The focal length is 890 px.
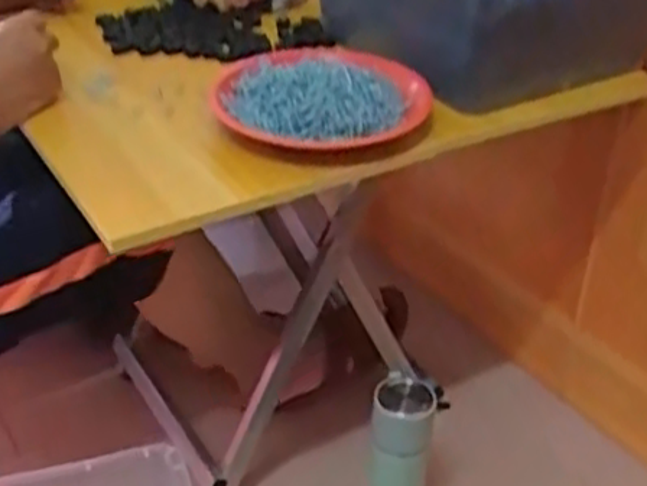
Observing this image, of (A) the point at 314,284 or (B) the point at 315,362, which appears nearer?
(A) the point at 314,284

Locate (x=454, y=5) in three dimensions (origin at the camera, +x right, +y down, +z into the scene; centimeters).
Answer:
(11.9, -21.6, 81.1)

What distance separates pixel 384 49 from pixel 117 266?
0.39 meters

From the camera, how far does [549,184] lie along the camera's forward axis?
131.6 centimetres

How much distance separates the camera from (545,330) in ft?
4.38

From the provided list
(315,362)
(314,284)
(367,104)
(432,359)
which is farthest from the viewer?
(432,359)

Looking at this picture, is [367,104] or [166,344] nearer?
[367,104]

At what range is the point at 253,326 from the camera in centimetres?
134.6

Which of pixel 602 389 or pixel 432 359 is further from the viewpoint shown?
pixel 432 359

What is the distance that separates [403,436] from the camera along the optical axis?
99.7 cm

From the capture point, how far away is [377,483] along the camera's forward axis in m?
1.02

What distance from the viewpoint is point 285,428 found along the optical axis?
1.28 meters

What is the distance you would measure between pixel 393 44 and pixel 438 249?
468mm

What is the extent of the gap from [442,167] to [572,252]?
30.4cm

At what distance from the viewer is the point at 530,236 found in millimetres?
1395

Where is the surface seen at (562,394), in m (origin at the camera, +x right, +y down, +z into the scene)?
(0.365, 0.230, 1.361)

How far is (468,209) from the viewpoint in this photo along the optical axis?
1.34 metres

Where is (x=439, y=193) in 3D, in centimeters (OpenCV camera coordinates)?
(17.1, -7.3, 131.0)

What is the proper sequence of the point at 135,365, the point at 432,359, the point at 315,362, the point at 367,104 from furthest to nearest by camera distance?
the point at 432,359, the point at 135,365, the point at 315,362, the point at 367,104

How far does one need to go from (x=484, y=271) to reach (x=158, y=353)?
535mm

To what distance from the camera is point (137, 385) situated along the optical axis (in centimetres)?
140.8

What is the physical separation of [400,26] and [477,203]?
0.41m

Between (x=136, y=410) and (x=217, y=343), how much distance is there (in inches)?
8.10
